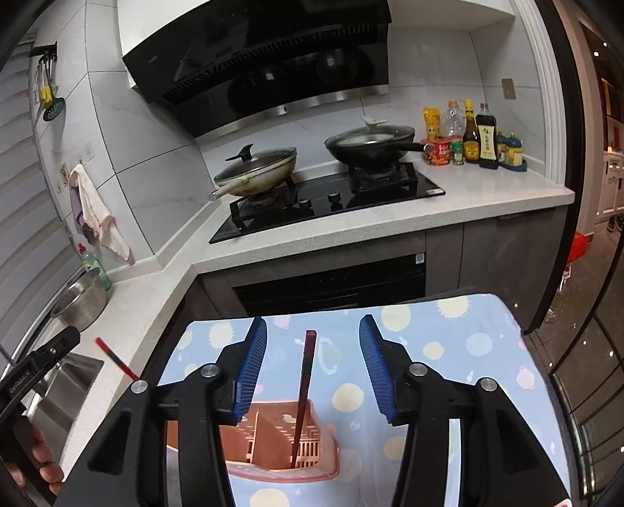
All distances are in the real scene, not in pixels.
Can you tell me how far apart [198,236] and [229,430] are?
30.59 inches

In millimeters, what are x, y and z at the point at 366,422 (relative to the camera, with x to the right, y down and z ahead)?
(73, 224, 267)

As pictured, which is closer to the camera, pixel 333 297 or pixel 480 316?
pixel 480 316

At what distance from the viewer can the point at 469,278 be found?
67.6 centimetres

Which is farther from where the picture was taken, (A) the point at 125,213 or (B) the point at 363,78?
(B) the point at 363,78

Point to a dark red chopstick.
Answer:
[305, 384]

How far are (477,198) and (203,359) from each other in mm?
791

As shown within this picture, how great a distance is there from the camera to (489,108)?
816 mm

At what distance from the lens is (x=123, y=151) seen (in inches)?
22.42

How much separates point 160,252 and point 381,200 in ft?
2.357

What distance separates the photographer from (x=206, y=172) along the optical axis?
1.102 m

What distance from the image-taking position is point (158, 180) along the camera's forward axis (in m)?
0.747

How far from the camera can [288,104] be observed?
2.902 ft

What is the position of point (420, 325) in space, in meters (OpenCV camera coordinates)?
(0.182, 0.119, 0.372)

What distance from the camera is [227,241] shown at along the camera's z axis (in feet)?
2.423

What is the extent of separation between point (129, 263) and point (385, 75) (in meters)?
1.199

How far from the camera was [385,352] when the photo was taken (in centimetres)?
8.5

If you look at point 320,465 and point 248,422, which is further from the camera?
point 248,422
